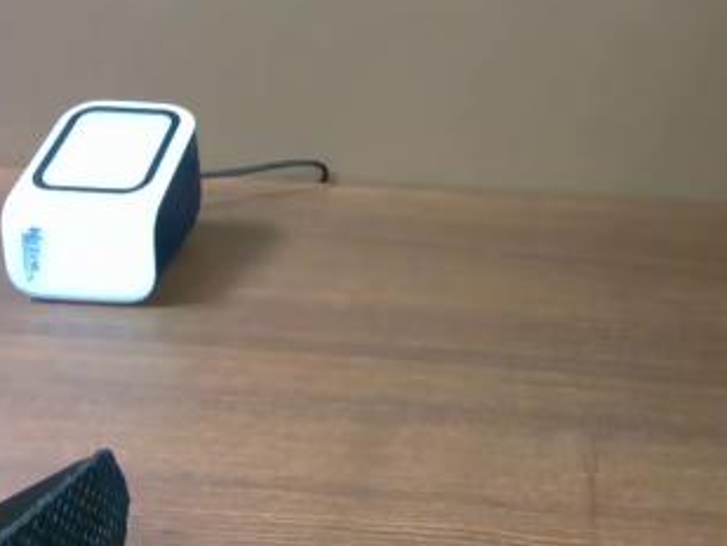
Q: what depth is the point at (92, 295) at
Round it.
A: It's roughly 49 cm from the lens.
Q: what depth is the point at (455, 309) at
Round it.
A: It's roughly 47 cm from the lens.
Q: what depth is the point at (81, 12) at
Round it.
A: It's roughly 61 cm from the lens.
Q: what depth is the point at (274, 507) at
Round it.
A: It's roughly 34 cm from the lens.
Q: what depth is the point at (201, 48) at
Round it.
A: It's roughly 61 cm from the lens.
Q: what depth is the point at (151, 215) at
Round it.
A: It's roughly 47 cm from the lens.
